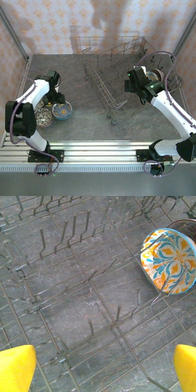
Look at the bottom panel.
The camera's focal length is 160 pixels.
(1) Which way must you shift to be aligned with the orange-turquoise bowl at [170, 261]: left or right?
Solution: right
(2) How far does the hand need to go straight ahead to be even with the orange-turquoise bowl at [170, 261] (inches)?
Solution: That'd be 9.9 in.
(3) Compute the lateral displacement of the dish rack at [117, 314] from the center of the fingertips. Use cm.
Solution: Roughly 2.6 cm to the right.
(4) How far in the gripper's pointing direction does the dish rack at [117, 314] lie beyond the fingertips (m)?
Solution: It's 0.204 m.
